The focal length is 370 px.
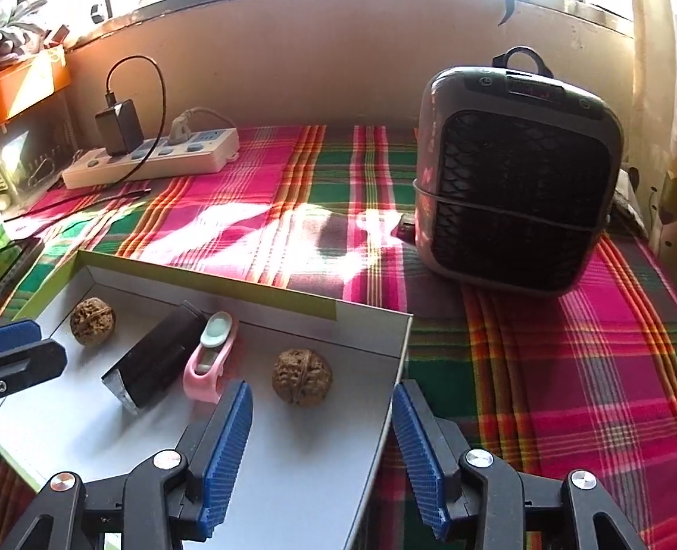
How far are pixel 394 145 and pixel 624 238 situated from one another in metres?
0.274

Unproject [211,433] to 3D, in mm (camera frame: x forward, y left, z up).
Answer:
(82, 32, -40)

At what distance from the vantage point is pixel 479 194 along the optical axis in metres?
0.183

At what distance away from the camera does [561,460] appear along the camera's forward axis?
0.140 metres

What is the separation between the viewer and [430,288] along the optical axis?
23.1cm

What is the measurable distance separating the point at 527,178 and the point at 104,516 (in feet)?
0.693

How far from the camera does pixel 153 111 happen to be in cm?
49.0

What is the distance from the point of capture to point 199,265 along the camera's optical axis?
0.256 metres

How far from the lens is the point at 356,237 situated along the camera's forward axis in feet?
0.885

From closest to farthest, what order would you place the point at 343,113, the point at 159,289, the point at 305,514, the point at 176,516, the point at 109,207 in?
the point at 176,516 → the point at 305,514 → the point at 159,289 → the point at 109,207 → the point at 343,113

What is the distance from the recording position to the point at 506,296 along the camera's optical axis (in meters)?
0.223

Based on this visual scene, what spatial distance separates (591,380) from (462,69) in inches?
7.37

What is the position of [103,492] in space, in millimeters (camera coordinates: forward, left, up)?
(58, 52, -48)

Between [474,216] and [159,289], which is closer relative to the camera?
[474,216]

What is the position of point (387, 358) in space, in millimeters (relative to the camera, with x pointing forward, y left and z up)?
(189, -26, -43)

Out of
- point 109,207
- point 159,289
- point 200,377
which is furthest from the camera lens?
point 109,207

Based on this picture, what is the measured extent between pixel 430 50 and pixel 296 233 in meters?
0.322

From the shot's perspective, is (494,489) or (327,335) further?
(327,335)

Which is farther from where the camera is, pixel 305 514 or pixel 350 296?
pixel 350 296

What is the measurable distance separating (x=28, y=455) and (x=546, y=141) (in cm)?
33.4

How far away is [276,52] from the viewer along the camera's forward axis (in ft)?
1.405

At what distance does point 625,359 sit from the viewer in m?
0.178

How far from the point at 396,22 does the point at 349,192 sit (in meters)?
0.262
